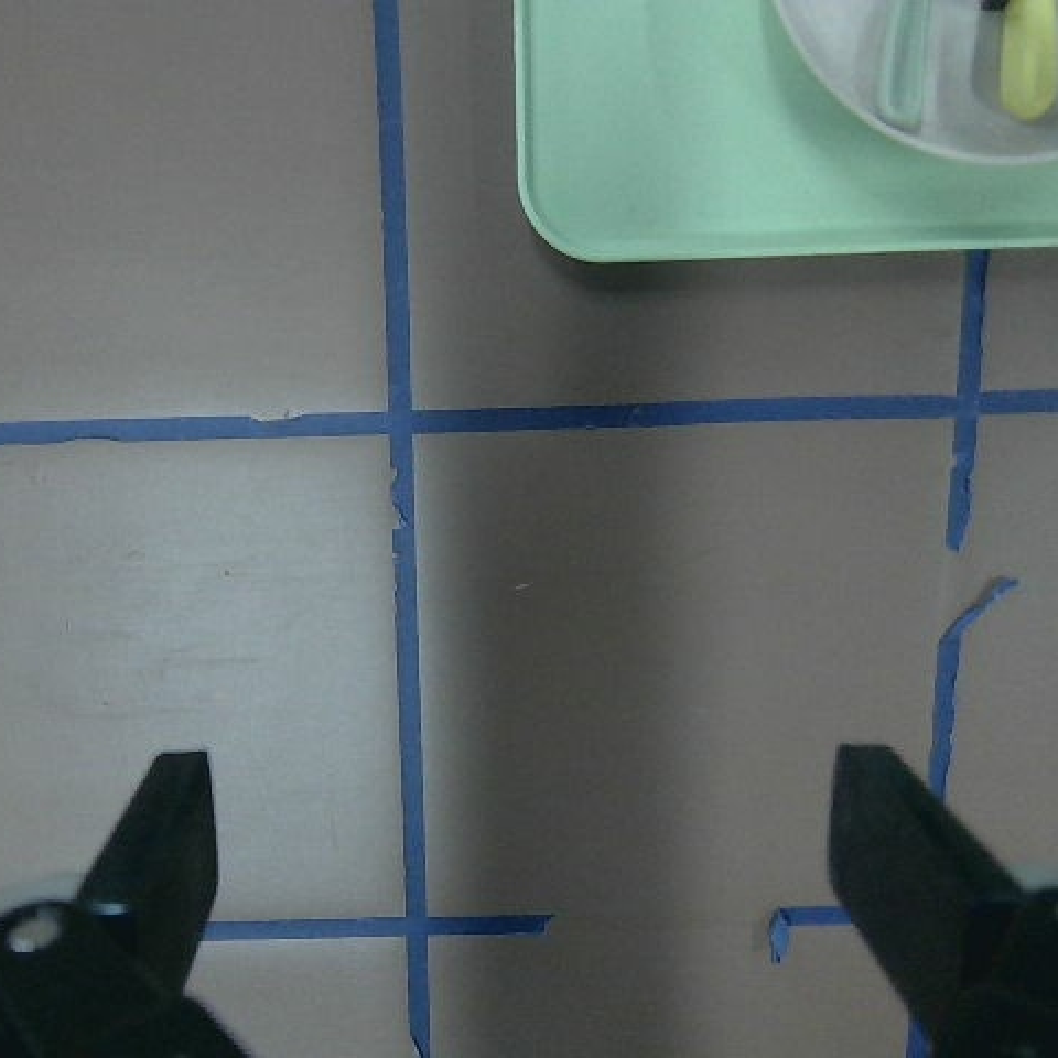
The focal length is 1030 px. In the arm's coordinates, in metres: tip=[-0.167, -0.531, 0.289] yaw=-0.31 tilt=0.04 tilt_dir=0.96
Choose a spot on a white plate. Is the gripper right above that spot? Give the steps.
White plate: at (840, 34)
Going straight down, the gripper lands at: (480, 500)
Gap right in the image ≈ 0.144 m
Gap up in the image ≈ 0.187 m
Image right, in the arm's axes = (cos(yaw), sin(yaw)) = (cos(-0.31), sin(-0.31)) = (0.952, -0.305)
Image up, in the arm's axes = (-sin(yaw), cos(yaw)) = (0.305, 0.952)
Move = gap right × image right + gap up × image up = 0.144 × (0.952, -0.305) + 0.187 × (0.305, 0.952) = (0.194, 0.134) m
Target = tip + move = (-0.167, -0.531) + (0.194, 0.134) = (0.027, -0.397) m
Length of the move = √(0.194² + 0.134²) = 0.236 m
Lined up (within 0.02 m)? 0.236 ≥ 0.02, so no
